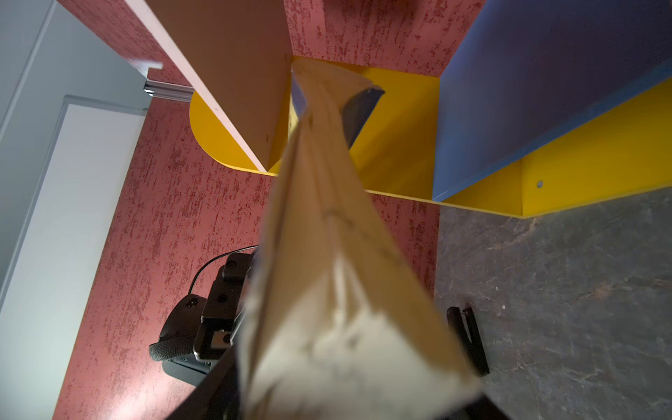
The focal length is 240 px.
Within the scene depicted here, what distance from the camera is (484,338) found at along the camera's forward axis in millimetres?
399

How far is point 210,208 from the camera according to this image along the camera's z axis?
703 mm

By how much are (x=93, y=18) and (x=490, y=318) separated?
987mm

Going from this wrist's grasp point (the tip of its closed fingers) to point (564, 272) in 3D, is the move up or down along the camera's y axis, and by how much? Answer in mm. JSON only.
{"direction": "down", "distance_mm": 26}

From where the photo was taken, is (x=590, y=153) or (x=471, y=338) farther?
(x=471, y=338)

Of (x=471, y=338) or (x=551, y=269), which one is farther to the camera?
(x=471, y=338)

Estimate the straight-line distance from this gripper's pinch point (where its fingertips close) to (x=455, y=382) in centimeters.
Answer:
5.0

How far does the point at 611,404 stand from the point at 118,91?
122.8 cm

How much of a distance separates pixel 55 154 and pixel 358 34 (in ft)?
3.21

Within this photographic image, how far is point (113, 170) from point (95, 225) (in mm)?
162

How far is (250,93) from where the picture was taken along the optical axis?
0.26m

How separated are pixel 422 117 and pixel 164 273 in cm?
75.6

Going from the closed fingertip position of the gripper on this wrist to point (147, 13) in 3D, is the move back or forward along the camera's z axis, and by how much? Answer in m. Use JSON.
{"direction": "forward", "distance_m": 0.035}

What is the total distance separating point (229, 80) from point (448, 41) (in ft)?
1.40

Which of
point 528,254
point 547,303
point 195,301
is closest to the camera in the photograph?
point 195,301

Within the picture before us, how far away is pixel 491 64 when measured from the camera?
0.25 metres

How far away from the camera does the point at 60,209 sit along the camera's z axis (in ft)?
2.34

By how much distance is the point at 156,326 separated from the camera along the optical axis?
648 millimetres

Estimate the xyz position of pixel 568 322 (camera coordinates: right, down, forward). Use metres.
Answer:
(0.270, 0.126, 0.268)

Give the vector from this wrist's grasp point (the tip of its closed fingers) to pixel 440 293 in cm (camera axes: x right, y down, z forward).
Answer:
(26.6, 15.4, 48.1)

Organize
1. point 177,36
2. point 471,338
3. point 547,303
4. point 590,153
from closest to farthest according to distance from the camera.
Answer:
1. point 177,36
2. point 590,153
3. point 547,303
4. point 471,338

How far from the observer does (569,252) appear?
11.03 inches

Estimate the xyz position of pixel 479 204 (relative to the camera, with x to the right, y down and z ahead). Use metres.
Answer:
(0.219, 0.001, 0.349)

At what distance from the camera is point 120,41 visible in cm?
58.5

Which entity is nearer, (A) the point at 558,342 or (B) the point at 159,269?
(A) the point at 558,342

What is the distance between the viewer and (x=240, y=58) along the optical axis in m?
0.23

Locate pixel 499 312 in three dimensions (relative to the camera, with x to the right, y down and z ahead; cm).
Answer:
(26.7, 16.2, 37.5)
